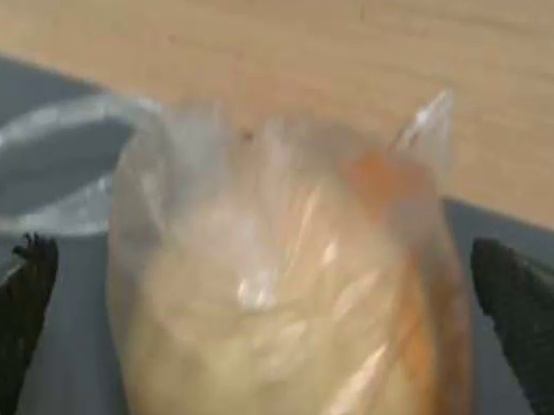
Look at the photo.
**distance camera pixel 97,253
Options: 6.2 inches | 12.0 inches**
6.2 inches

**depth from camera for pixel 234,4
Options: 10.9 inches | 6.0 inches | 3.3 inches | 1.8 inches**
10.9 inches

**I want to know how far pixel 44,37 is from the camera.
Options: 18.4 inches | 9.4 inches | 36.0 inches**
9.4 inches

